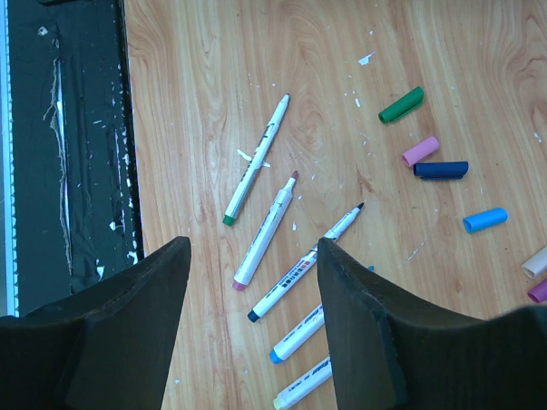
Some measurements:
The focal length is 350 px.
distance from camera to the spot at pixel [243, 131] (centimetres): 32.3
distance from camera to the spot at pixel [164, 153] (centimetres): 32.8
distance from camera to the spot at pixel [1, 27] (centimetres): 36.4
